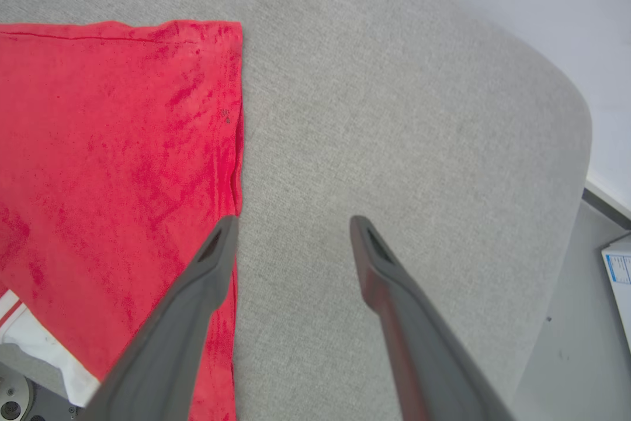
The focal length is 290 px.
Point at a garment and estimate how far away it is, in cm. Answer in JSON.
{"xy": [82, 120], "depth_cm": 21.8}
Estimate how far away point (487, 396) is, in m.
0.053
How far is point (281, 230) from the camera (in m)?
0.231
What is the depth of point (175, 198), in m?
0.221
